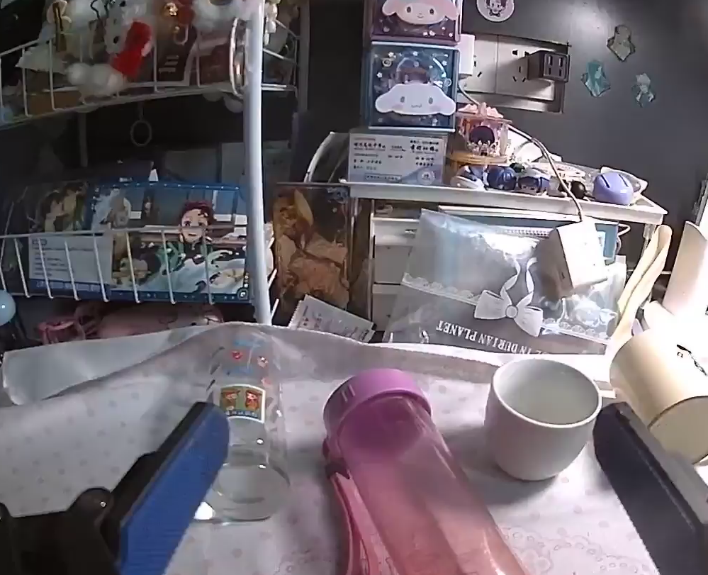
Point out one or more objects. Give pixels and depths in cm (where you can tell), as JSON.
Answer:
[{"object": "clear glass bottle", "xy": [246, 433]}, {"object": "pink bottle", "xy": [416, 504], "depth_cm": 20.9}, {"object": "wire rack", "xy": [132, 198]}]

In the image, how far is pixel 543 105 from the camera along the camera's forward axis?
0.512 metres

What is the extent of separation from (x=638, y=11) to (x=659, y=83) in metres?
0.111

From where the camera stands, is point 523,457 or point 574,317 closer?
point 523,457

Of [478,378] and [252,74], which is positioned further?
[478,378]

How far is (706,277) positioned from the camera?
1.300 ft

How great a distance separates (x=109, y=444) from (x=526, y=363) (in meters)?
0.328

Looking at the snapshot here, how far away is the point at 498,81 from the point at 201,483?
573 millimetres

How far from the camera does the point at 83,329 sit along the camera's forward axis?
0.384 meters

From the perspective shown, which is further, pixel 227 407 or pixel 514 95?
pixel 514 95

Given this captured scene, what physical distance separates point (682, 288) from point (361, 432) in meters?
0.439

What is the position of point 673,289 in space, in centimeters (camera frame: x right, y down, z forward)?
(39.9, 0.5, 44.0)

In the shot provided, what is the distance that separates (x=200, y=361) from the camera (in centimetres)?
35.8

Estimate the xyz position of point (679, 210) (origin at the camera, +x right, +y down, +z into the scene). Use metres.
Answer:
(0.499, -0.120, 0.528)

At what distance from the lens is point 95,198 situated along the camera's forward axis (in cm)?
36.9

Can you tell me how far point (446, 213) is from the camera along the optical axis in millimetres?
390

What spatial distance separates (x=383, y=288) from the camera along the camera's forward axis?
0.431 metres

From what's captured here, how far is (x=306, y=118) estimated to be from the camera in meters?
0.418
